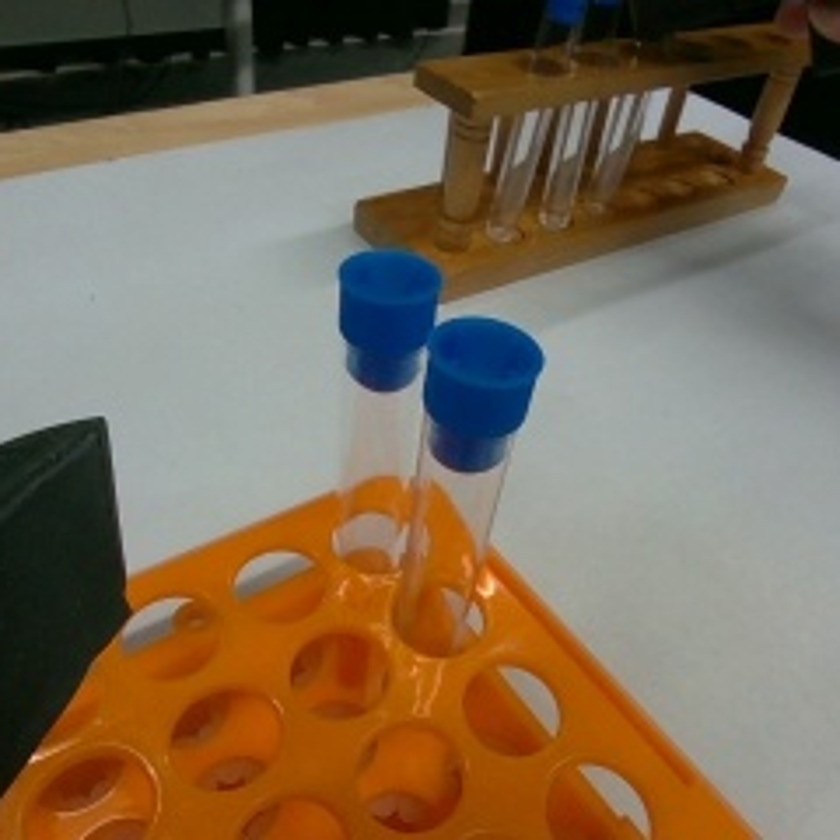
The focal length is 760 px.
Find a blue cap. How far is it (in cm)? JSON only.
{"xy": [386, 278], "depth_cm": 12.0}
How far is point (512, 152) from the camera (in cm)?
30.8
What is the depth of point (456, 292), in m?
0.315
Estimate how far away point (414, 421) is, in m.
0.136
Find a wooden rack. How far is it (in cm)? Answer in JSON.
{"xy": [694, 180], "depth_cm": 40.4}
